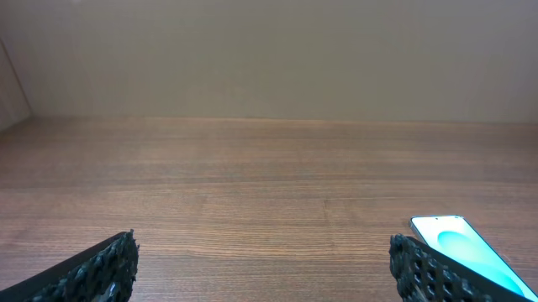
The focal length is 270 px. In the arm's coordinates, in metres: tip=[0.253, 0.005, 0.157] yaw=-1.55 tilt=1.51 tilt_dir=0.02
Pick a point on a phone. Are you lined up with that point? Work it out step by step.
Phone: pixel (458, 239)
Spot straight below the gripper: below the image
Error right in the image ~ 0.221 m
Error up in the image ~ 0.156 m
Image right, in the arm's axes = (cos(yaw), sin(yaw)) = (cos(-1.55), sin(-1.55)) = (0.021, -1.000)
Image up, in the arm's axes = (-sin(yaw), cos(yaw)) = (1.000, 0.021)
Move = error right * image right + error up * image up = 0.221 * (0.021, -1.000) + 0.156 * (1.000, 0.021) = (0.161, -0.218) m
Target = tip + move = (0.253, 0.005) + (0.161, -0.218) = (0.414, -0.213) m
Length of the move = sqrt(0.161**2 + (-0.218)**2) = 0.271 m
Lined up (within 0.02 m)? 0.271 >= 0.02, so no
